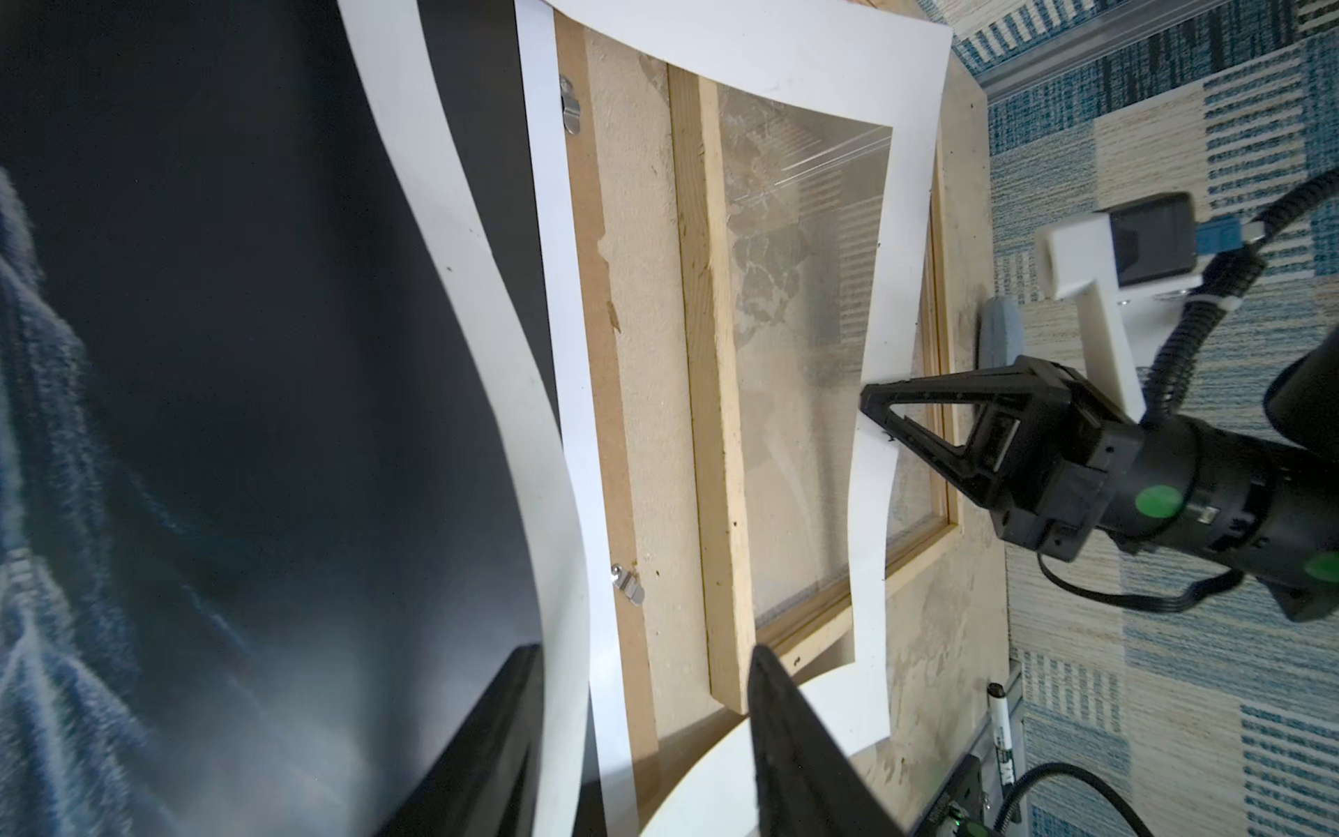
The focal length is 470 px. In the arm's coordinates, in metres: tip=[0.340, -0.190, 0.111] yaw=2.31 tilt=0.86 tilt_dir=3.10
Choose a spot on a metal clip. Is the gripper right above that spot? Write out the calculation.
Metal clip: pixel (565, 82)
Going straight down, the gripper lands at: (470, 582)
Gap right in the image ~ 0.031 m
Gap up in the image ~ 0.188 m
Image right, in the arm's axes = (cos(yaw), sin(yaw)) = (cos(2.31), sin(2.31)) = (-0.674, 0.739)
Image up, in the arm's axes = (-sin(yaw), cos(yaw)) = (-0.739, -0.674)
Move = gap right * image right + gap up * image up = 0.031 * (-0.674, 0.739) + 0.188 * (-0.739, -0.674) = (-0.160, -0.104) m
Target = tip + move = (0.340, -0.190) + (-0.160, -0.104) = (0.180, -0.294) m
Distance to move = sqrt((-0.160)**2 + (-0.104)**2) = 0.191 m
Lined up (within 0.02 m)? 0.191 >= 0.02, so no
